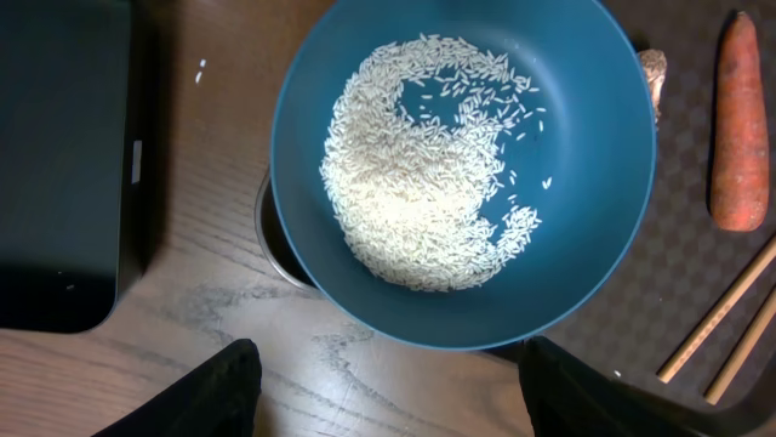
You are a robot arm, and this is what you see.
Starting from the centre of the picture, which direction leads toward the orange carrot, right or left?
=> Right
Moving the light blue bowl located at x=591, y=151 which way, right or left, would make it more off-centre in the picture?
=> Right
If the gripper swept sideways toward the orange carrot, which of its sides, right or left, would the gripper reach last, as seen from the camera?
=> Right
